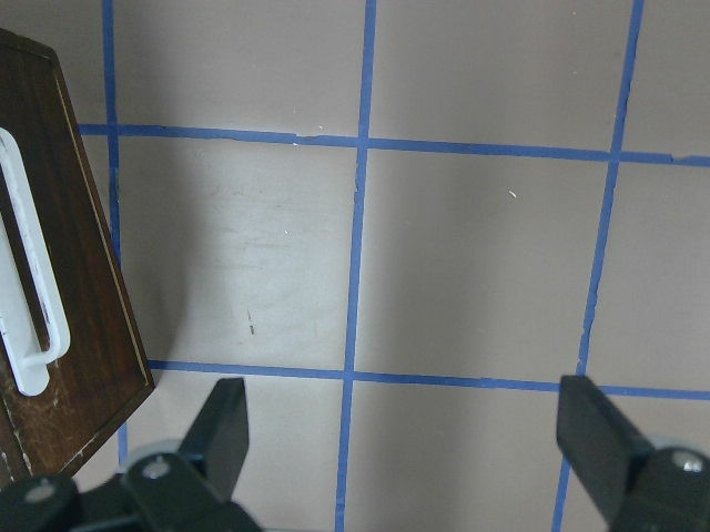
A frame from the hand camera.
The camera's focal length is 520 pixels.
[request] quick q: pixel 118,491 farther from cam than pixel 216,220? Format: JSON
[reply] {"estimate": false}
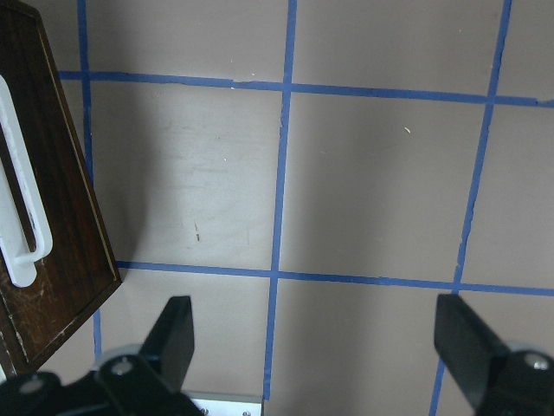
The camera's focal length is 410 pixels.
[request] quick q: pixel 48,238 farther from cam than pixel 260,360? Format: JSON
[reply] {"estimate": false}
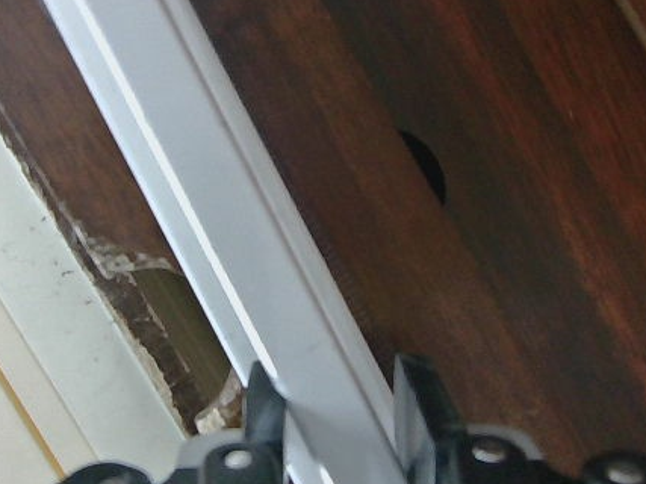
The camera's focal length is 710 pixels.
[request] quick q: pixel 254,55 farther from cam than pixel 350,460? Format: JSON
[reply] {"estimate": true}
